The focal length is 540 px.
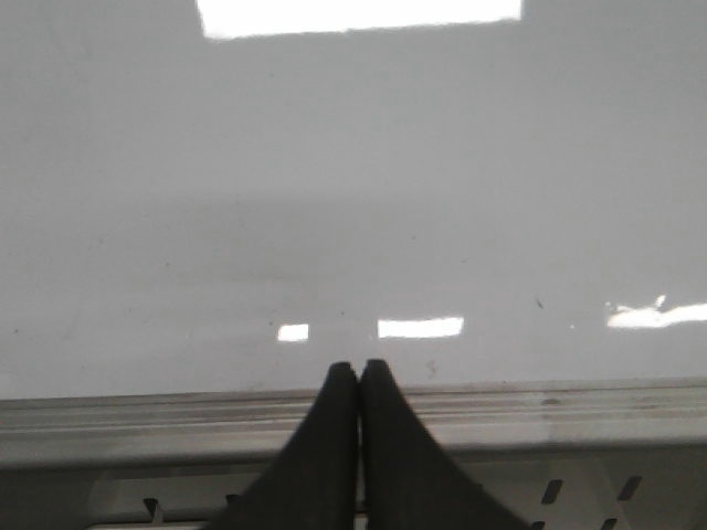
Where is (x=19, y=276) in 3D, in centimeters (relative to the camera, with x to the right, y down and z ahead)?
(-10.1, 0.7, 16.3)

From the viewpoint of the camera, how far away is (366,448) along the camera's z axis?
0.277 feet

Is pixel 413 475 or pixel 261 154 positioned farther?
pixel 261 154

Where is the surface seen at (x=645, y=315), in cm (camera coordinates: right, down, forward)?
(8.9, 1.9, 16.8)

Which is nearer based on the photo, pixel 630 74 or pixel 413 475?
pixel 413 475

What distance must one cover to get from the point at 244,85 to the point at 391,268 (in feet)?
0.239

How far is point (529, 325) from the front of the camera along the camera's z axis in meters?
0.167

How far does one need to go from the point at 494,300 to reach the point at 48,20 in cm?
16.2

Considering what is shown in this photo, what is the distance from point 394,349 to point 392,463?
91 millimetres

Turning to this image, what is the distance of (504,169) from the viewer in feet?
0.555

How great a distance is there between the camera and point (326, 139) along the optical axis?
0.552 ft

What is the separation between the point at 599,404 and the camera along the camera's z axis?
16.6cm

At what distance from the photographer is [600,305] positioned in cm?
16.8

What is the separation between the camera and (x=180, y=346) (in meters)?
0.164

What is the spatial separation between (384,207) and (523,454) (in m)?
0.085

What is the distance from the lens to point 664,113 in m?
0.172

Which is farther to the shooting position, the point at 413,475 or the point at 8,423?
the point at 8,423

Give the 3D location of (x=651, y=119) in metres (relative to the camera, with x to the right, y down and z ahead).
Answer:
(0.092, -0.042, 0.171)

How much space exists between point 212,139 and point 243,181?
1.6 cm

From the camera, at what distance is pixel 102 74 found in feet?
0.550

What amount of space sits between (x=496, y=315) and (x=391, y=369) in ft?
0.119
